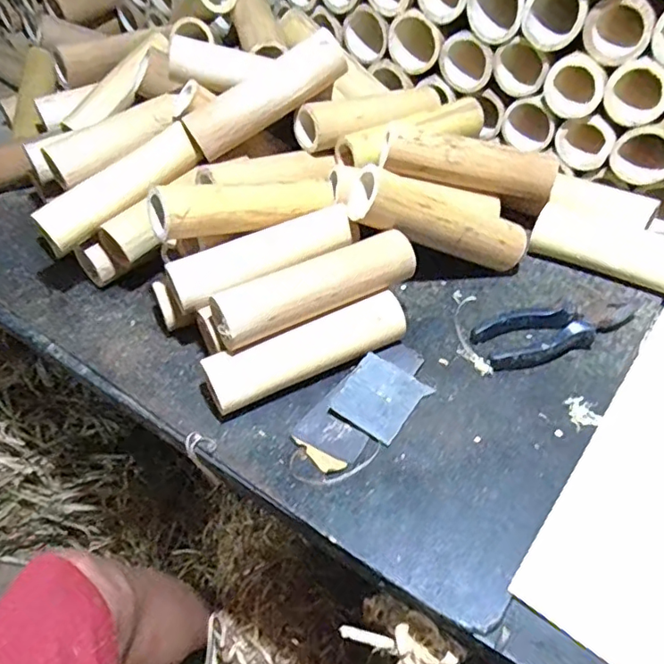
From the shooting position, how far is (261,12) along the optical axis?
2.248 feet

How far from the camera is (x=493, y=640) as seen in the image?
34.3cm

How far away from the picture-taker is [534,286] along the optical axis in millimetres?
570

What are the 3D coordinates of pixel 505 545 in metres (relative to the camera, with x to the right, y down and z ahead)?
(0.119, 0.147, 0.380)

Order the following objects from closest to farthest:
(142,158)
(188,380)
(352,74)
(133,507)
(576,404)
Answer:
1. (576,404)
2. (188,380)
3. (142,158)
4. (352,74)
5. (133,507)

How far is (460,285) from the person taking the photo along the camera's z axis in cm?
57.9

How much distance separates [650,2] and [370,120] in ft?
0.91

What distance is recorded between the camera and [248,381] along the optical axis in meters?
0.46

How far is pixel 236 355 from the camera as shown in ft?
1.50

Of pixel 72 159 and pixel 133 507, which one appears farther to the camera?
pixel 133 507

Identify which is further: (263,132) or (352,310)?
(263,132)

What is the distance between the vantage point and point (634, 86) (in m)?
0.54

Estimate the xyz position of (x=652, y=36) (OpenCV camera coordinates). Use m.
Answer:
(0.296, -0.273, 0.510)

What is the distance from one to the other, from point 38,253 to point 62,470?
0.41 metres

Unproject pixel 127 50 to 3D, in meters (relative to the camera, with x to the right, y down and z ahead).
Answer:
(-0.283, -0.389, 0.762)

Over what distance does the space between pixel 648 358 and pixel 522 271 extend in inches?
5.90

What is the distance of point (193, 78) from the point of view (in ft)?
1.96

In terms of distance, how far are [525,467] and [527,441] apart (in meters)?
0.03

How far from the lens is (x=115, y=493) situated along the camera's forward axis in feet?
2.92

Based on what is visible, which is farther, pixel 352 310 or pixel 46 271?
pixel 46 271

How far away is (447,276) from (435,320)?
0.08 metres

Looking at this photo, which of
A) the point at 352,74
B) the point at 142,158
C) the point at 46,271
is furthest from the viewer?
the point at 352,74

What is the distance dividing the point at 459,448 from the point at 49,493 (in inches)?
29.36
